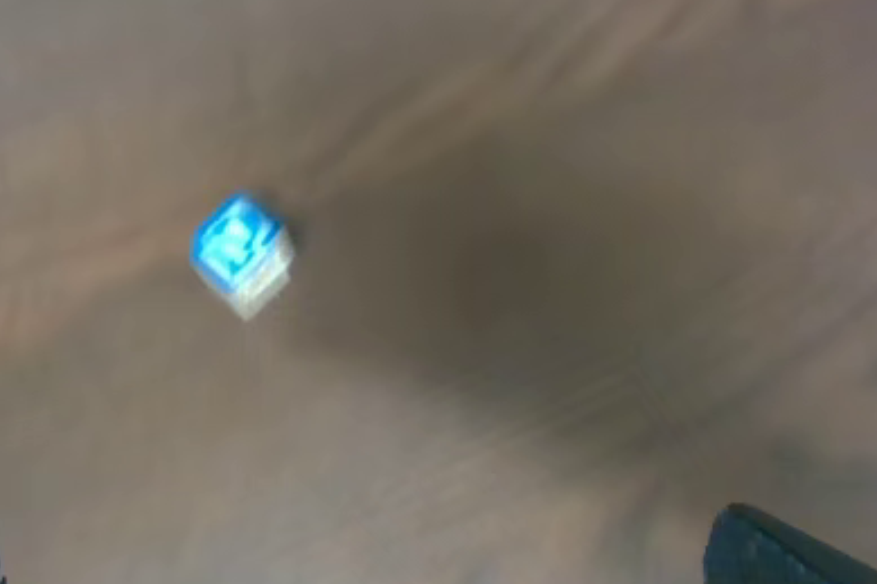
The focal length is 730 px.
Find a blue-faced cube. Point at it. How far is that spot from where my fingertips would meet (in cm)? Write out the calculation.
Where the fingertips would meet: pixel (338, 568), depth ≈ 9.5 cm
Blue-faced cube: pixel (240, 244), depth ≈ 31.5 cm
Ahead = object depth - fingertip depth = 31.5 - 9.5 = 22.0 cm
Right of the fingertips ≈ -4.3 cm
Down from the fingertips ≈ -5.8 cm
Straight-line distance = √(ahead² + right² + down²) = √(22.0² + (-4.3)² + (-5.8)²) = 23.2 cm
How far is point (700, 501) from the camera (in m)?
0.28
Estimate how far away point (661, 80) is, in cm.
35.3
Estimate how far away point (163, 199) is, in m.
0.36
